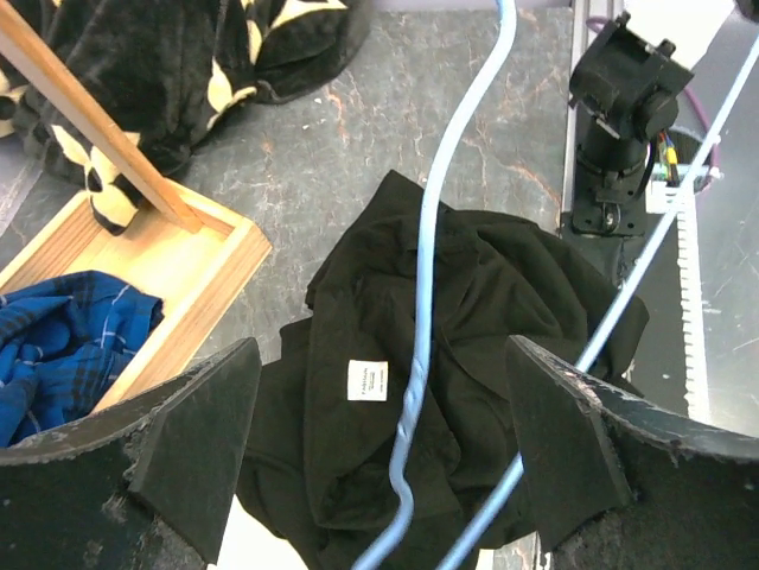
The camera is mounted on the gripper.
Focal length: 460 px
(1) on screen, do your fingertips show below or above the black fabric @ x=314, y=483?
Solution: above
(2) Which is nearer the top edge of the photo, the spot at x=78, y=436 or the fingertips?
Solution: the fingertips
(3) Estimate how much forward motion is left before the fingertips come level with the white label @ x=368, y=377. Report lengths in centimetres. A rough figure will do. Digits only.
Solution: 10
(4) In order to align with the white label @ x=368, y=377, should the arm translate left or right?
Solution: left
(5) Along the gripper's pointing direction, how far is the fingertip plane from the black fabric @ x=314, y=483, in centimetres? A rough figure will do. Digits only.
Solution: 2
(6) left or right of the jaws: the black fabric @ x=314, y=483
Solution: left
